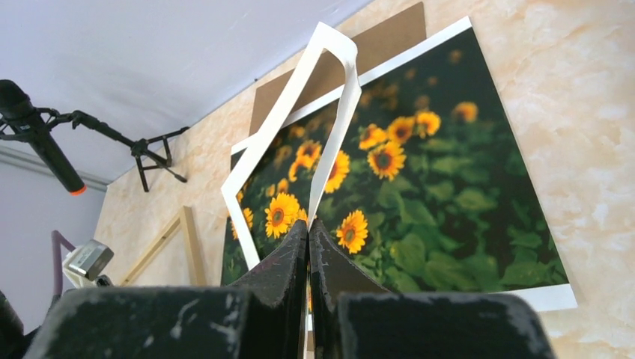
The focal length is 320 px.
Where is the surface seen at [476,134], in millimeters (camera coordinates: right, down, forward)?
(148, -43, 300)

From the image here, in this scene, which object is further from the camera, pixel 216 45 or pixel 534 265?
pixel 216 45

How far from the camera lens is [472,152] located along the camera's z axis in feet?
0.97

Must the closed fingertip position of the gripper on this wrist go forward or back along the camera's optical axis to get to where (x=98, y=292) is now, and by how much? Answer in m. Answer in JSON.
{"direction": "back", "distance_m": 0.115}

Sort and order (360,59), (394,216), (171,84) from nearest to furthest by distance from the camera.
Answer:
(394,216) → (360,59) → (171,84)

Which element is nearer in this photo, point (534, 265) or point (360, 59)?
point (534, 265)

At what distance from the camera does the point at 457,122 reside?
1.041 ft

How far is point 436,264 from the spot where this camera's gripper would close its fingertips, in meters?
0.18

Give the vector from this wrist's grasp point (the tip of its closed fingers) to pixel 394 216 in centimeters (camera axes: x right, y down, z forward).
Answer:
(8.0, 1.4, 17.5)

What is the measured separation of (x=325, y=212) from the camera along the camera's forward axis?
1.252 feet

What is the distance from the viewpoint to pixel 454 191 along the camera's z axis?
0.29 metres

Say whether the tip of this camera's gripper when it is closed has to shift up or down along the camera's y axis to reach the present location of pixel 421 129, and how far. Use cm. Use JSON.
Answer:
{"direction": "up", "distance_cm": 7.6}

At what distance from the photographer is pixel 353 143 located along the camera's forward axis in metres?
0.39

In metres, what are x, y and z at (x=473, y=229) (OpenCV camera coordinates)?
(0.132, 0.040, 0.273)

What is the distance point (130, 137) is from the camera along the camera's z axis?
2.530ft

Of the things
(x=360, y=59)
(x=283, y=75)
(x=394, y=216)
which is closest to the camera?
(x=394, y=216)

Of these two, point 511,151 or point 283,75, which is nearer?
point 511,151

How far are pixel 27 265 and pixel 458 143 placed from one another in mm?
994

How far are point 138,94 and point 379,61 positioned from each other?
1.661 ft

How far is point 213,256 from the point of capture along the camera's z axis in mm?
489

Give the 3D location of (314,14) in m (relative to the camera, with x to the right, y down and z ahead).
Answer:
(-0.006, -0.264, 0.508)

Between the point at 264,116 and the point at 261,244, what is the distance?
8.66 inches

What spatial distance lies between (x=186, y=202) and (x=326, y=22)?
40.0cm

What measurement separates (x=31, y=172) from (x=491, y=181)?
3.499 ft

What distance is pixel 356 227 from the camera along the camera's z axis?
1.139 feet

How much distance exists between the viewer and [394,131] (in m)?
0.36

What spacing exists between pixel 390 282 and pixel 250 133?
13.75 inches
